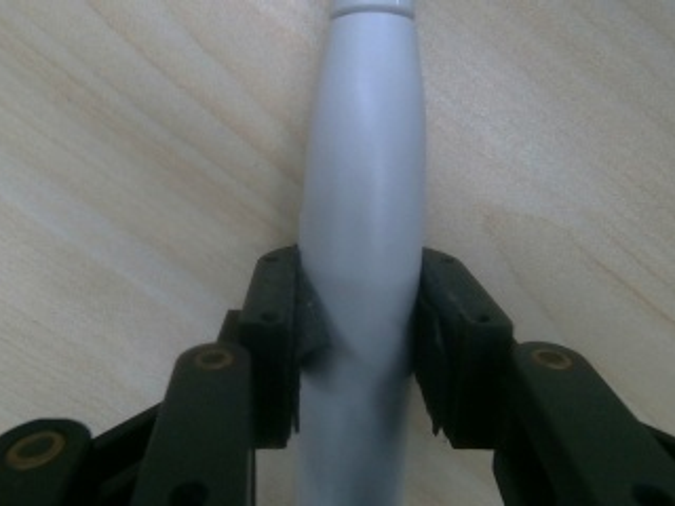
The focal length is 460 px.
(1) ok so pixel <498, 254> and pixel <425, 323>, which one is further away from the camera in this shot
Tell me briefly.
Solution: Farther: pixel <498, 254>
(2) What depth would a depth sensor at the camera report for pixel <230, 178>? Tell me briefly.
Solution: Its depth is about 10.8 cm.
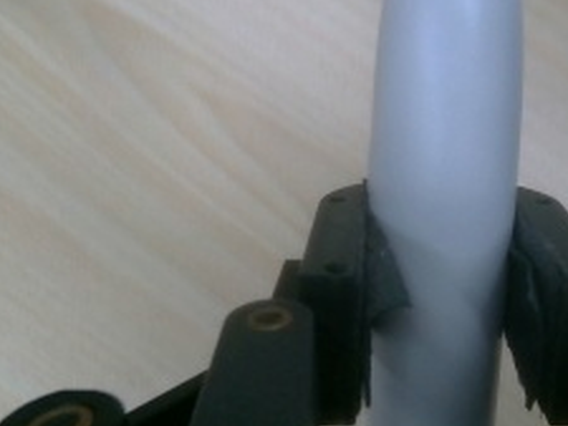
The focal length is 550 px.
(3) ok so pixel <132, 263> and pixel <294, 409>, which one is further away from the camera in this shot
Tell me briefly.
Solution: Farther: pixel <132, 263>
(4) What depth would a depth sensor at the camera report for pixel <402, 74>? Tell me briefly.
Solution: Its depth is about 7.8 cm.
